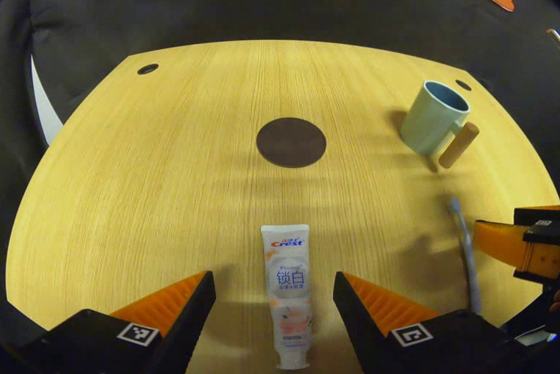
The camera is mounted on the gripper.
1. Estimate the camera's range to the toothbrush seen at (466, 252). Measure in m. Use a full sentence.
The range from the camera to the toothbrush seen at (466, 252) is 0.218 m.
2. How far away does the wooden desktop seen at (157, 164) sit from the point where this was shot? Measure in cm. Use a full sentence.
The range from the camera to the wooden desktop seen at (157, 164) is 30.2 cm.
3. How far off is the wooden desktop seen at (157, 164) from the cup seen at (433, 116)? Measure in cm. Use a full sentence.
The Euclidean distance from the cup seen at (433, 116) to the wooden desktop seen at (157, 164) measures 39.2 cm.
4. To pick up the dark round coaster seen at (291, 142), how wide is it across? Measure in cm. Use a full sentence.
The width of the dark round coaster seen at (291, 142) is 9.8 cm.
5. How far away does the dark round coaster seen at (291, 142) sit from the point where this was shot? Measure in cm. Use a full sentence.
The camera sees the dark round coaster seen at (291, 142) at a depth of 32.2 cm.
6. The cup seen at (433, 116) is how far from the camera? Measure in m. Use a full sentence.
The cup seen at (433, 116) is at a depth of 0.259 m.
